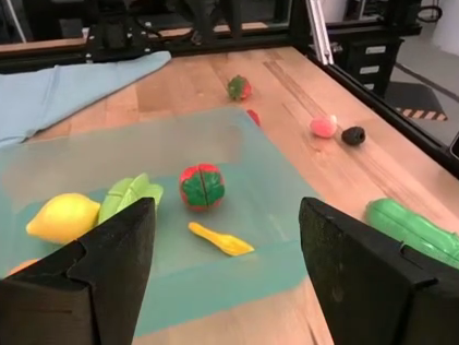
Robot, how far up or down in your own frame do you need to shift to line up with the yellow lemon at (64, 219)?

9.8 centimetres down.

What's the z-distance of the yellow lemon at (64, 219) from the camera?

29.4 centimetres.

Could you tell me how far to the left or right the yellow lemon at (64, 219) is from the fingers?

12.1 centimetres left.

